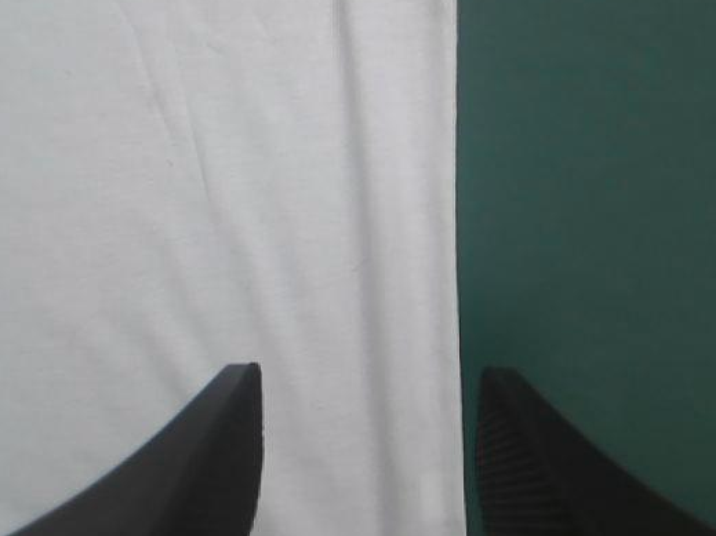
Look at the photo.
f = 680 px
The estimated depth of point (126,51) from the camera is fourteen inches.
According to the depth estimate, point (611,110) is thirteen inches from the camera.
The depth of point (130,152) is fourteen inches.
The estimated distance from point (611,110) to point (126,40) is ten inches.
